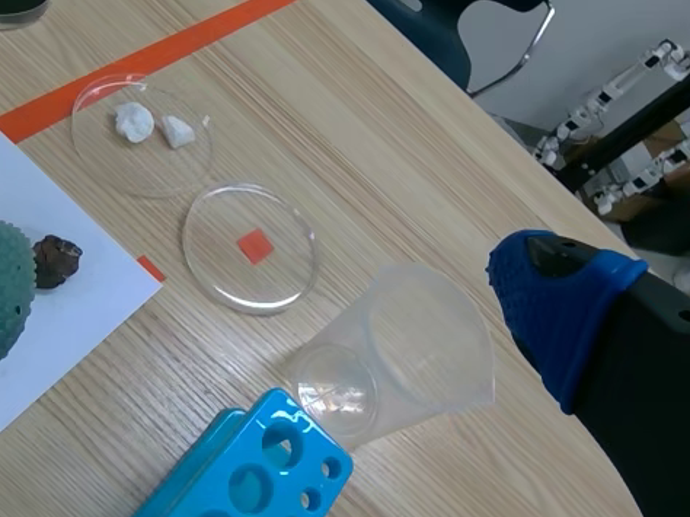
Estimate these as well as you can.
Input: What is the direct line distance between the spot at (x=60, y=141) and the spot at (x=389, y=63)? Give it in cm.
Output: ~32.1 cm
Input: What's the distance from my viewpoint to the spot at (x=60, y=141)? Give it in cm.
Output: ~32.6 cm
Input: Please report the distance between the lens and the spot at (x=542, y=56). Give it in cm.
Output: ~166.7 cm
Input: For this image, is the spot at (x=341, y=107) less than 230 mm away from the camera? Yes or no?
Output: no
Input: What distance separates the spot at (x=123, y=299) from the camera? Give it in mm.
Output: ~304 mm
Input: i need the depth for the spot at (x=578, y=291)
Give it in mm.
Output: ~91 mm
